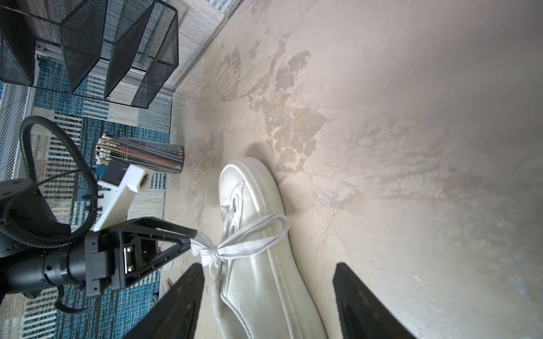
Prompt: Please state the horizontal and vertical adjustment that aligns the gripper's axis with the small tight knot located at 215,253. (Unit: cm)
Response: 5.8 cm left / 9.3 cm down

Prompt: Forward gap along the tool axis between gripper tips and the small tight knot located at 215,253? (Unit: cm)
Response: Roughly 9.3 cm

